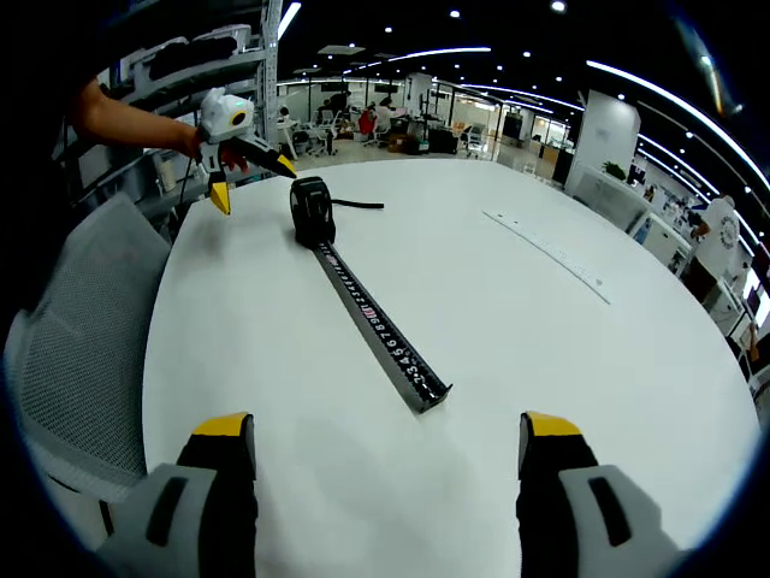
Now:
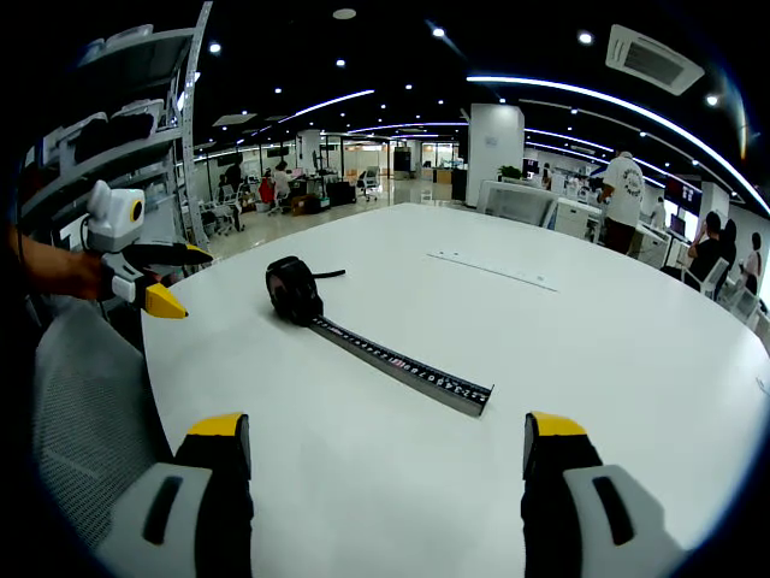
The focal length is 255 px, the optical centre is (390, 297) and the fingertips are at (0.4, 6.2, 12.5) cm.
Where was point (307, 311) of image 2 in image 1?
[316, 234]
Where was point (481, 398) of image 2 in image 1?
[431, 393]
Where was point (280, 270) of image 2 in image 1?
[299, 188]
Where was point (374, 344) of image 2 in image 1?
[359, 285]
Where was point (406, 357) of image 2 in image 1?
[381, 308]
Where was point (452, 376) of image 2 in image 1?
[416, 352]
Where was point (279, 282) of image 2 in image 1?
[295, 199]
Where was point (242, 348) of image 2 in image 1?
[247, 255]
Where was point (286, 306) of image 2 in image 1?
[300, 224]
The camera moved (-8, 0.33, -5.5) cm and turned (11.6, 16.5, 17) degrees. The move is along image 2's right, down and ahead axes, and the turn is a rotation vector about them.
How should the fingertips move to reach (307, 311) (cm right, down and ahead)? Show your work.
Match in image 1: (316, 234)
Lens distortion: small
With the camera's turn undone = (316, 234) rotated by (-11.6, -16.5, -17) degrees = (220, 320)
Disparity in x = 220 - 307 = -87 px
Pixels from centre = 220 - 390 = -170 px
Depth = (focal length · move right - pixels from centre · move ahead) / disparity = (255 · (-8) - (-170) · (-5.5)) / (-87) = (-2040 - 935) / (-87) = -2975 / (-87) = 34.2 cm
Right of the camera ≈ -11.5 cm
Down from the camera ≈ 1.9 cm
Offset = (right, down, depth) - fingertips = (-11.5, 1.9, 34.2) - (0.4, 6.2, 12.5) = (-11.9, -4.3, 21.7) cm
Would closing now pinch that exact spot? no
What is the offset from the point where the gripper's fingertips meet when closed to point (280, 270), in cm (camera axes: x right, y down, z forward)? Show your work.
Match in image 1: (299, 188)
Lens distortion: too large to triangulate
Estimated depth ≈ 31.5 cm
Right of the camera ≈ -14.5 cm
Down from the camera ≈ -3.6 cm
Offset = (right, down, depth) - fingertips = (-14.5, -3.6, 31.5) - (0.4, 6.2, 12.5) = (-14.9, -9.8, 19.0) cm
Would closing now pinch that exact spot? no
